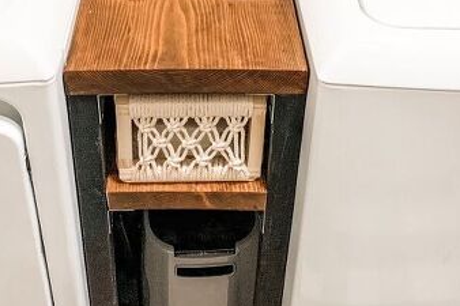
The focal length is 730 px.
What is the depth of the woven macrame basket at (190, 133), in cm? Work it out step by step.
Opposite edges: (115, 139), (264, 139)
Physical span ≈ 18.8 cm
Span in the image = 264 - 115 = 149 px
Distance from the camera = focal length · physical span / span in the image = 730 · 18.8 / 149 = 92.1 cm
